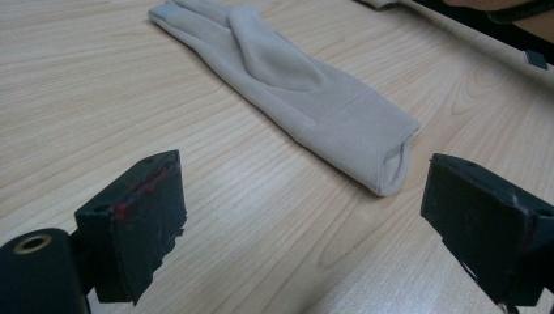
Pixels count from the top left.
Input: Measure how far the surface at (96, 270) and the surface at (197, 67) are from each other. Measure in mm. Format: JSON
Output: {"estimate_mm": 180}
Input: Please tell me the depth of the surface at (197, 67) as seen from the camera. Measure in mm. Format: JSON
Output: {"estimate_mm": 214}
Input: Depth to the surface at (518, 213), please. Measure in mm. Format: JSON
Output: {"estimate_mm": 62}
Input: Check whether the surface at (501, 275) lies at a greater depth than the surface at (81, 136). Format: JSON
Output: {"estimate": false}
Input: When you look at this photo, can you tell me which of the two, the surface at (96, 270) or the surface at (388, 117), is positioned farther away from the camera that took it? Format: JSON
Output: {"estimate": "surface at (388, 117)"}
